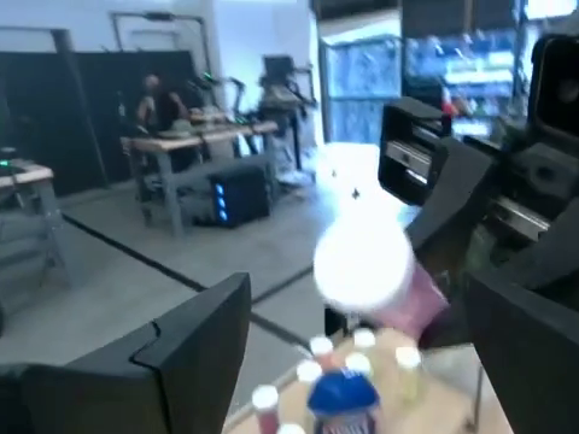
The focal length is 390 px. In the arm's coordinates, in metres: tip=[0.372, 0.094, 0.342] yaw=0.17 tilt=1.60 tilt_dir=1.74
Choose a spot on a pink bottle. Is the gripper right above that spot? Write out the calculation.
Pink bottle: at (382, 283)
Going straight down, the gripper lands at: (355, 289)
Gap right in the picture ≈ 0.007 m
Gap up in the picture ≈ -0.005 m
Picture right, in the arm's axes = (cos(yaw), sin(yaw)) = (cos(0.17), sin(0.17)) = (0.986, 0.169)
Picture up, in the arm's axes = (-sin(yaw), cos(yaw)) = (-0.169, 0.986)
Move = gap right × picture right + gap up × picture up = 0.007 × (0.986, 0.169) + (-0.005) × (-0.169, 0.986) = (0.008, -0.004) m
New position = tip + move = (0.372, 0.094) + (0.008, -0.004) = (0.380, 0.090) m
Distance to move = √(0.008² + (-0.004)²) = 0.009 m
Lined up (within 0.02 m)? 0.009 < 0.02, so yes
